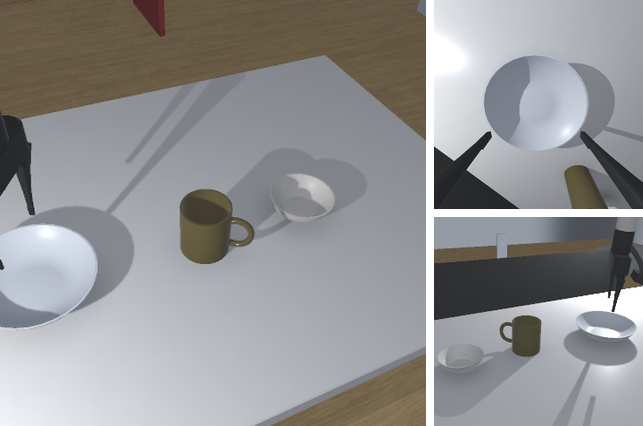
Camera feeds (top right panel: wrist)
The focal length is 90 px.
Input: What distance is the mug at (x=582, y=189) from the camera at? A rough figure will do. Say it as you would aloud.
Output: twenty centimetres
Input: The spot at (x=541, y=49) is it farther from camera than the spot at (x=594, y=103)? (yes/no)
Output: no
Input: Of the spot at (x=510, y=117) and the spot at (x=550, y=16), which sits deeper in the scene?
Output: the spot at (x=510, y=117)
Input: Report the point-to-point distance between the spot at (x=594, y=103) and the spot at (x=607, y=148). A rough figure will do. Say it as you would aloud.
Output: fourteen centimetres
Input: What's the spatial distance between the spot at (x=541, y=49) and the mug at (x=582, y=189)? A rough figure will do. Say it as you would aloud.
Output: thirty-two centimetres
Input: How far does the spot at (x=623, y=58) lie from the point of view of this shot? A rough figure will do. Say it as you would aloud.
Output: fifteen centimetres
